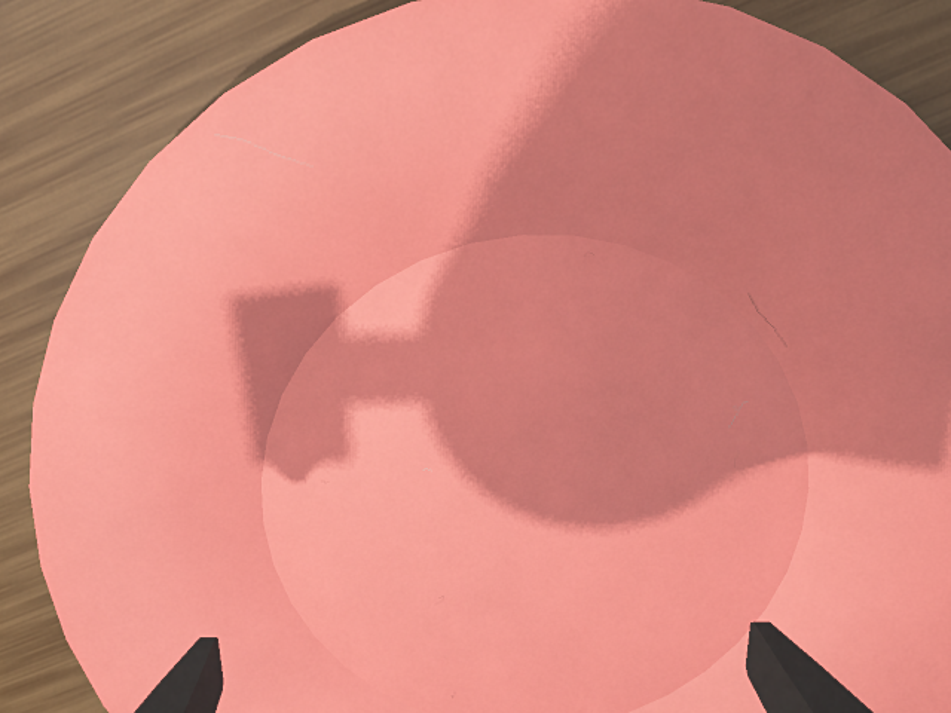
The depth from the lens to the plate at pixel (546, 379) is 0.193 m.
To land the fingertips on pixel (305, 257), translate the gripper 0.037 m to the left, 0.061 m up and 0.054 m forward.
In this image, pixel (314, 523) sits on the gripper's left.
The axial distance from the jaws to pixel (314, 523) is 0.058 m.
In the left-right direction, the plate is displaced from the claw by 0.018 m to the right.
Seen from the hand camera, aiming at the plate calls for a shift up.
